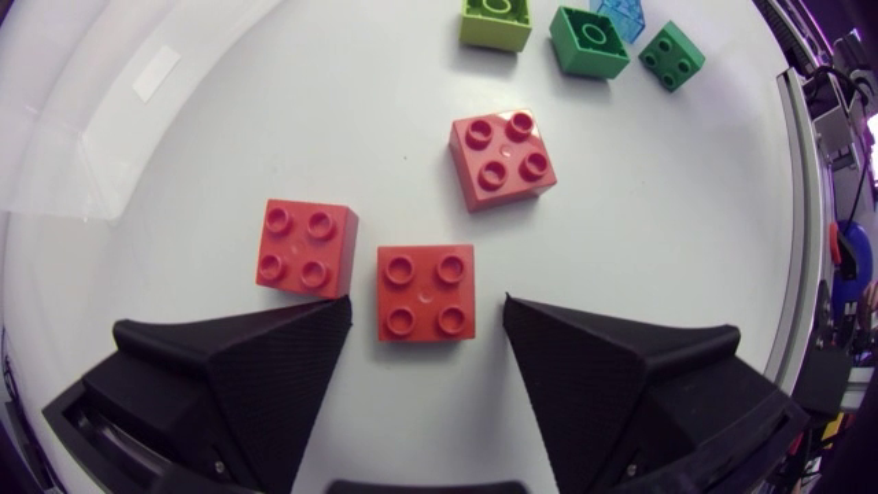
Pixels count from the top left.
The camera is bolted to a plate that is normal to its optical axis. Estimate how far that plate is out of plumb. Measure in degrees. 84
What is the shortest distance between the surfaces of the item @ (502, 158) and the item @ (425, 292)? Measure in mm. 13
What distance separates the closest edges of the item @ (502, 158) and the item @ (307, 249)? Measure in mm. 39
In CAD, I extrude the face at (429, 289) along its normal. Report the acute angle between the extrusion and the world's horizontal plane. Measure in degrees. 87
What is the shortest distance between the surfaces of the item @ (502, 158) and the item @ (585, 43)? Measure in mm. 42
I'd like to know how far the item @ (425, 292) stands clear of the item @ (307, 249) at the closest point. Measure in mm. 11
